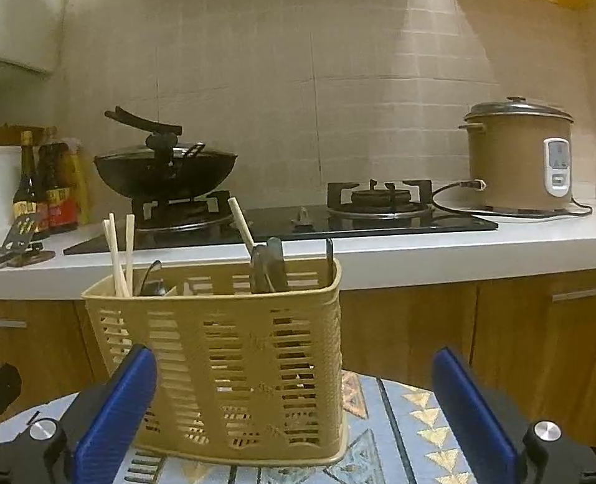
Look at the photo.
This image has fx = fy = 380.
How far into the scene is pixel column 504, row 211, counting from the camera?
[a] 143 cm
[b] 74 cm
[b] 74 cm
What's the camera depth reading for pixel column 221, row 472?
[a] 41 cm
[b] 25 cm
[b] 25 cm
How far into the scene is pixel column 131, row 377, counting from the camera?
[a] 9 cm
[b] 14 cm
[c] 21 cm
[a] 9 cm
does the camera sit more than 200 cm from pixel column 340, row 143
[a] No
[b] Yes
[a] No
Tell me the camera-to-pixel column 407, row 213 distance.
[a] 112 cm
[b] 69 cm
[b] 69 cm
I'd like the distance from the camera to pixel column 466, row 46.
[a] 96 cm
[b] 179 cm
[a] 96 cm
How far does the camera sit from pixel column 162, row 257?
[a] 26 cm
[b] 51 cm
[b] 51 cm
